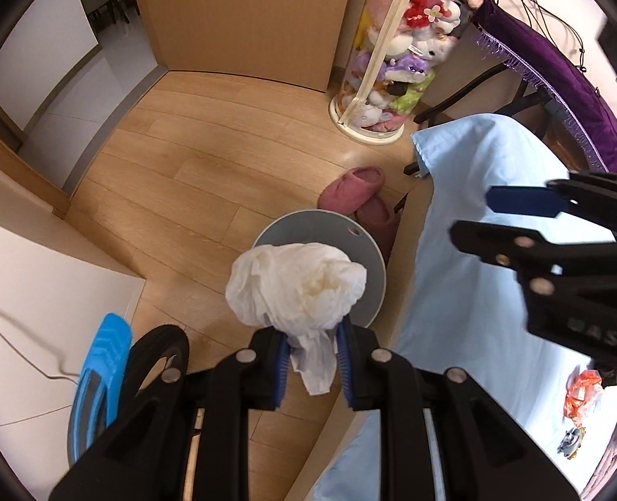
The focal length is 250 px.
Question: Is it the case that the point at (x=340, y=433) is closer to the camera than the point at (x=224, y=114)?
Answer: yep

Question: Looking at this photo, what's the depth of the point at (x=449, y=109), in cm?
Answer: about 75.0cm

Question: distance camera the point at (x=320, y=177)
[cm]
Answer: about 74.5cm

Question: How far away does the point at (x=306, y=129) sit from the point where this was shot, in cm?
Answer: about 78.6cm

Question: The point at (x=320, y=177) and the point at (x=211, y=246): distance, in cm?
Answer: about 38.8cm

